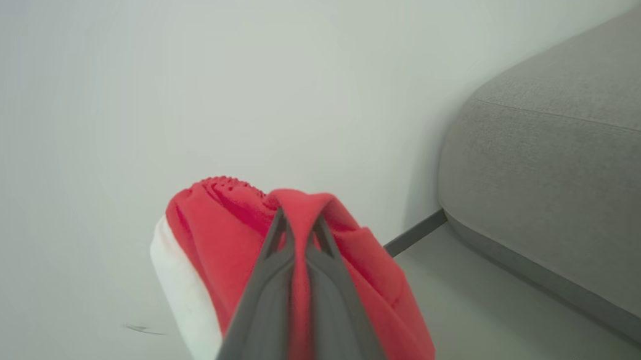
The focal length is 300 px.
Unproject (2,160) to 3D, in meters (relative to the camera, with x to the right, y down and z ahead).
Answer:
(-0.300, -0.018, 0.257)

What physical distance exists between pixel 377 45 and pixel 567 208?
0.329 m

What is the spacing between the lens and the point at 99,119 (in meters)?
0.289

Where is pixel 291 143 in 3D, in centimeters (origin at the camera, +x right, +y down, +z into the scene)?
(-4.0, -5.2, 42.2)

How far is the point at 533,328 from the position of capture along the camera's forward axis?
0.494m

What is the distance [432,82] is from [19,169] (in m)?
0.566

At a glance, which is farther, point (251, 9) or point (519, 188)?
point (519, 188)

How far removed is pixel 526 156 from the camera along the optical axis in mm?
421

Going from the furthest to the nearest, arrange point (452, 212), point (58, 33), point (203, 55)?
point (452, 212), point (203, 55), point (58, 33)

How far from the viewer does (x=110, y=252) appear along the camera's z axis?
1.140ft

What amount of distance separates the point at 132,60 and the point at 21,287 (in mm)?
282

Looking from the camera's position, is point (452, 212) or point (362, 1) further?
point (452, 212)

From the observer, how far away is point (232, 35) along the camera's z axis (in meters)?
0.323

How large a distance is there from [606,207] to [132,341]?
2.081 ft

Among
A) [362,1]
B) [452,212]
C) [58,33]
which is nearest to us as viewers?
[58,33]

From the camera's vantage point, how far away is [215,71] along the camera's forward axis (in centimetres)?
32.9

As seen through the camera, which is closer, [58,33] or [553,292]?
[58,33]

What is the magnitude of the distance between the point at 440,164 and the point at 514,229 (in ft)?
0.520

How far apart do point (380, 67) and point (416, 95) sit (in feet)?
0.331

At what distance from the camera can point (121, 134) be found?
1.002 feet

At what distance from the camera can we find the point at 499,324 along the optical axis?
51.0 cm

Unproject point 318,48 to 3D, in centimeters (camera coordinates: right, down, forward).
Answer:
(-0.1, -16.9, 38.5)

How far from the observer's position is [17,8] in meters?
0.222
